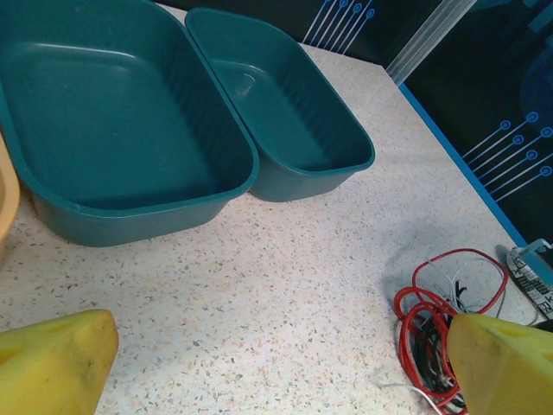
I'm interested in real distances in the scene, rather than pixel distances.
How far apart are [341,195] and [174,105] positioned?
0.217m

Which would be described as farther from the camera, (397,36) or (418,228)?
(397,36)

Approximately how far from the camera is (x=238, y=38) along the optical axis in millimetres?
426

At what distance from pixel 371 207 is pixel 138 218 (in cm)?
30.4

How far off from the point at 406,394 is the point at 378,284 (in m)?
0.103

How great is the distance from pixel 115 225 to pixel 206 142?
142 mm

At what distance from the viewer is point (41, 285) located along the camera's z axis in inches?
8.28

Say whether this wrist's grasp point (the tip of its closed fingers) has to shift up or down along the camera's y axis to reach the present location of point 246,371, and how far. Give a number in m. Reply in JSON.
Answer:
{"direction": "down", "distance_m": 0.084}

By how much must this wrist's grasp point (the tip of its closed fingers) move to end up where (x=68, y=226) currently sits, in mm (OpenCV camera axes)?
(-126, -23, 107)

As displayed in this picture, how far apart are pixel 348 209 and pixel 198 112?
20.3 cm

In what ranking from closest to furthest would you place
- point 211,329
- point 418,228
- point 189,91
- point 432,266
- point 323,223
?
1. point 211,329
2. point 189,91
3. point 323,223
4. point 432,266
5. point 418,228

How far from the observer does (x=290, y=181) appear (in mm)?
305

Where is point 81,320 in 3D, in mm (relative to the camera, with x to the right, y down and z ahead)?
(-48, 28, 82)

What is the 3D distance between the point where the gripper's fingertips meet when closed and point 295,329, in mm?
198

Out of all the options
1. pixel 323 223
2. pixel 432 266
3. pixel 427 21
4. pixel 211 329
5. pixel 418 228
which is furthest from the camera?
pixel 427 21

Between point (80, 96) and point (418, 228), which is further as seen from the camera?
point (418, 228)

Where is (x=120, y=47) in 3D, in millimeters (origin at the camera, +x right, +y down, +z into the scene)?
(-163, -167, 348)

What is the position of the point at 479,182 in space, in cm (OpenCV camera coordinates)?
(40.7, -4.8, 67.0)

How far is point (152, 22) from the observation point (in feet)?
1.108

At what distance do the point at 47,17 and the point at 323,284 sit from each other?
348 mm

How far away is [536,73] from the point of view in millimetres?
587

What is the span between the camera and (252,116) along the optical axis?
1.346ft

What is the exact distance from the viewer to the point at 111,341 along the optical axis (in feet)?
0.303

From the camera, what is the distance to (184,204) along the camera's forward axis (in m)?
0.215

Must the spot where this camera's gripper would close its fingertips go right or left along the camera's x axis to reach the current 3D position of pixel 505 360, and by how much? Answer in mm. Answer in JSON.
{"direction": "right", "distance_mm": 47}

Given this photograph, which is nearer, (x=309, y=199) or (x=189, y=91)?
(x=189, y=91)

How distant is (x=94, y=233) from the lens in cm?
20.9
